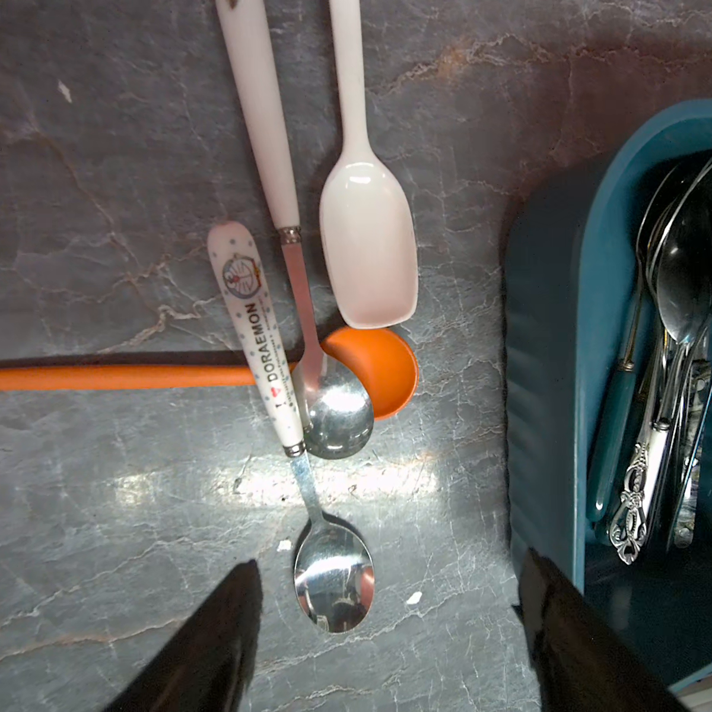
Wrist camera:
**Question:** Given the gripper's current pointing direction, how far ahead of the fingertips is the orange spoon located at (75, 374)?
**Answer:** 6.1 cm.

**Question:** What depth does the camera see the Doraemon-handled metal spoon located at (333, 586) at?
**Answer:** 18.3 cm.

**Question:** What lateral correction lines the TCP up with the orange spoon located at (75, 374)?
**Answer:** 11.3 cm to the left.

**Question:** Am I, at my fingertips, closer than 20 cm to the white plastic spoon located at (366, 258)? True or false?
**Answer:** True.

**Question:** Would moving the gripper 4 cm in its pointing direction leave it still before the white-handled metal spoon located at (340, 413)? True or false?
**Answer:** True.

**Question:** How far do I shift left or right to line up with the white-handled metal spoon located at (340, 413)?
**Answer:** 2.2 cm to the left.

